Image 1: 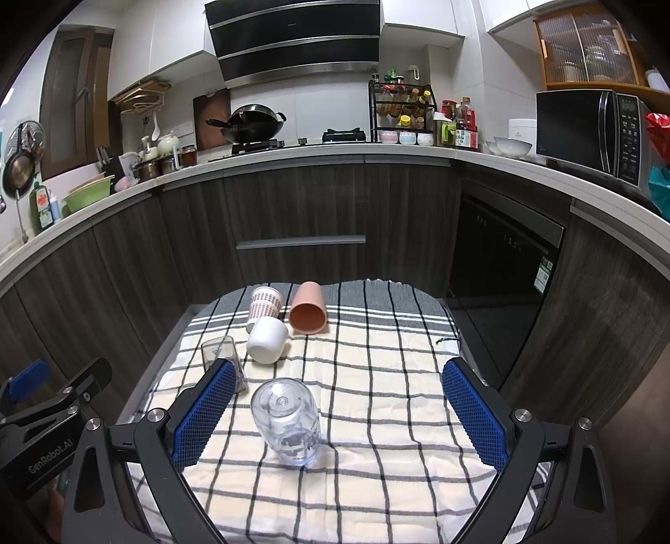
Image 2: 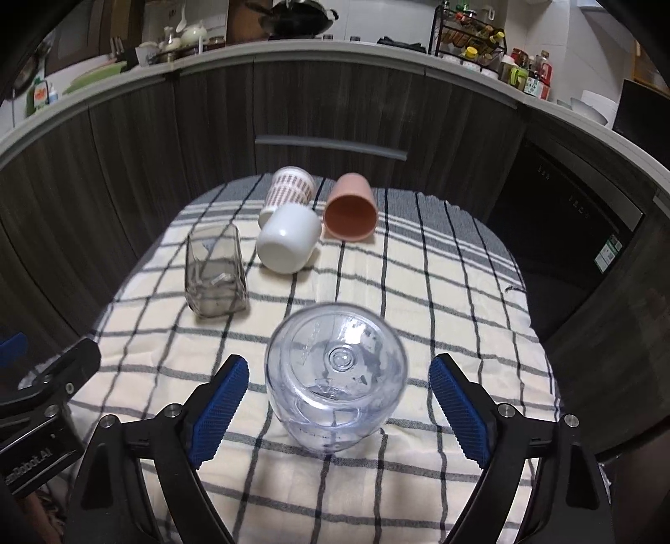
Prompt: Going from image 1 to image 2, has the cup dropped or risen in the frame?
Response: risen

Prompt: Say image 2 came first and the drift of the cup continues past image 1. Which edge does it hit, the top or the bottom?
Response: the bottom

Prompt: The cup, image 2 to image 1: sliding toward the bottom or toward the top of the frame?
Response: toward the bottom

